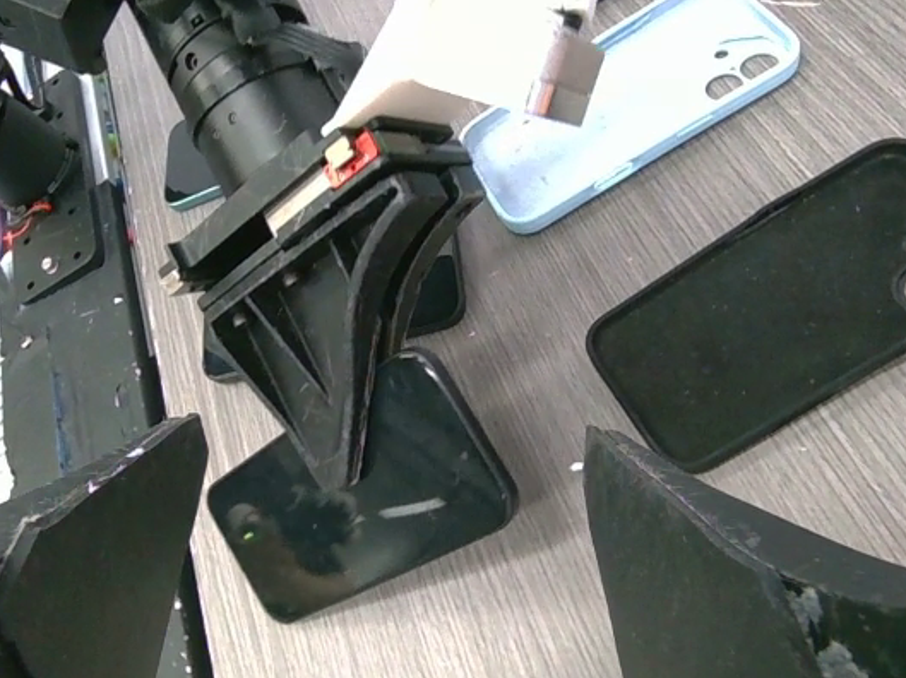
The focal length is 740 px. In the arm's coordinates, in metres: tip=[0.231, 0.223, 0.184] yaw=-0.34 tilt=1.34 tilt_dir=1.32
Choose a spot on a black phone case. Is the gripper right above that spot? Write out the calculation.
Black phone case: at (766, 326)
Where the gripper would land: (562, 570)
Gap right in the image ~ 0.090 m
Gap up in the image ~ 0.087 m
Image right, in the arm's axes = (cos(yaw), sin(yaw)) = (cos(-0.34), sin(-0.34)) = (0.943, -0.333)
Image up, in the arm's axes = (-sin(yaw), cos(yaw)) = (0.333, 0.943)
Move = gap right * image right + gap up * image up = 0.090 * (0.943, -0.333) + 0.087 * (0.333, 0.943) = (0.114, 0.052) m
Target = tip + move = (0.231, 0.223) + (0.114, 0.052) = (0.345, 0.275) m
Distance to move = sqrt(0.114**2 + 0.052**2) = 0.125 m
Lined up (within 0.02 m)? 0.125 >= 0.02, so no
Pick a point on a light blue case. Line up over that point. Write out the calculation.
Light blue case: at (680, 45)
Where the gripper would land: (562, 570)
Gap right in the image ~ 0.082 m
Gap up in the image ~ 0.239 m
Image right, in the arm's axes = (cos(yaw), sin(yaw)) = (cos(-0.34), sin(-0.34)) = (0.943, -0.333)
Image up, in the arm's axes = (-sin(yaw), cos(yaw)) = (0.333, 0.943)
Move = gap right * image right + gap up * image up = 0.082 * (0.943, -0.333) + 0.239 * (0.333, 0.943) = (0.157, 0.198) m
Target = tip + move = (0.231, 0.223) + (0.157, 0.198) = (0.388, 0.421) m
Distance to move = sqrt(0.157**2 + 0.198**2) = 0.253 m
Lined up before moving (within 0.02 m)? 0.253 >= 0.02, so no
